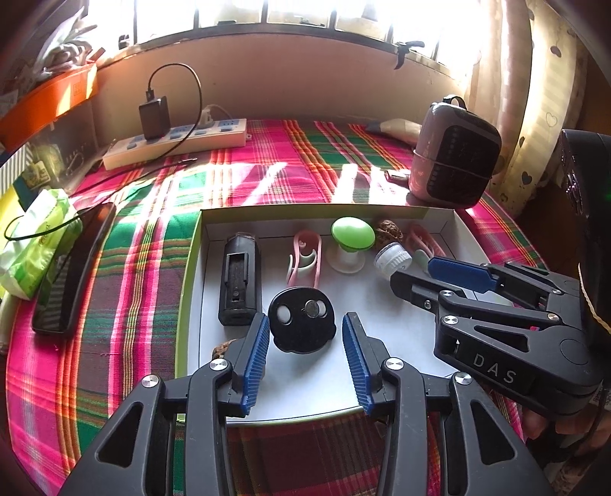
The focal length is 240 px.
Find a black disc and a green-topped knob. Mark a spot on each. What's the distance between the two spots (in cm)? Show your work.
Black disc: pixel (308, 327), depth ~ 13.3 cm
Green-topped knob: pixel (353, 233), depth ~ 16.7 cm
Offset in the image plane ~ 6.7 cm
Depth offset = 16.7 - 13.3 = 3.4 cm
Straight-line distance = sqrt(offset in the image plane**2 + depth offset**2) = sqrt(6.7**2 + 3.4**2) = 7.5 cm
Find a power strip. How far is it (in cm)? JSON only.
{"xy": [223, 133], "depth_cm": 29.4}
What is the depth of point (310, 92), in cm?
40.6
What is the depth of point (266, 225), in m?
0.185
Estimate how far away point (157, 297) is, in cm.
15.1
